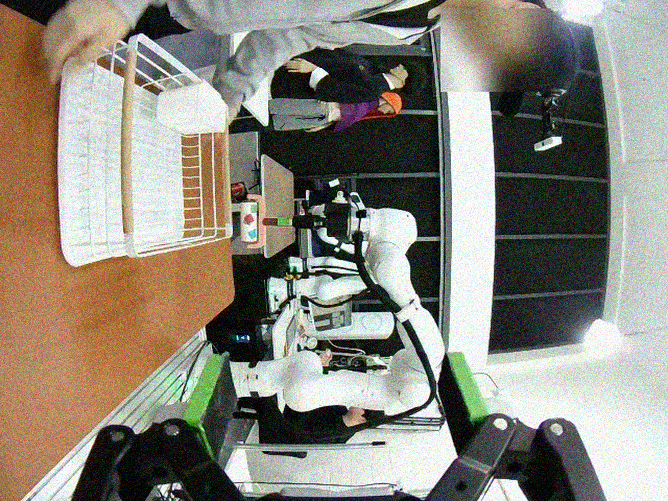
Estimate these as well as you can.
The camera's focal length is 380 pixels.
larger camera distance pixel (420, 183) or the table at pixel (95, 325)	Pixel (420, 183).
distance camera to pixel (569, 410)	2.69 m.
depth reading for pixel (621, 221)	3.19 m.
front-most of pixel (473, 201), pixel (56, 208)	Pixel (56, 208).
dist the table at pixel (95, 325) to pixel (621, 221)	4.39 m.
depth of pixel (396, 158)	3.54 m.
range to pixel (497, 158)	3.43 m.
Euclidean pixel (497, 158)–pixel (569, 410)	2.49 m.
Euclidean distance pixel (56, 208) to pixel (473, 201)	3.42 m.
